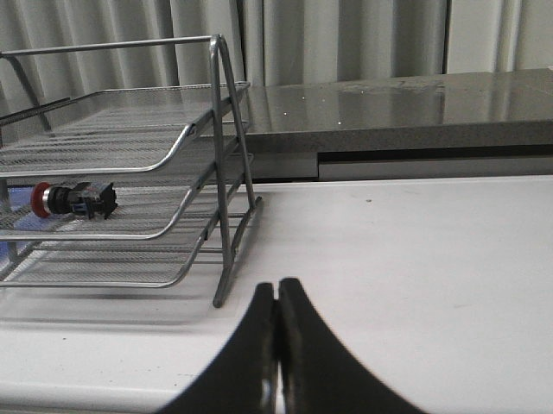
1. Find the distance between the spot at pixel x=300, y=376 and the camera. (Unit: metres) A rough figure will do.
0.07
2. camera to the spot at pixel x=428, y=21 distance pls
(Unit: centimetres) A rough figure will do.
110
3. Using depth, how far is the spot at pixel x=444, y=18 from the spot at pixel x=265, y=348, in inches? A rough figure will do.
47
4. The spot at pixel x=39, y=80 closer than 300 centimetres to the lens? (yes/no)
Yes.
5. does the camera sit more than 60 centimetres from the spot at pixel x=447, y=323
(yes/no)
No.
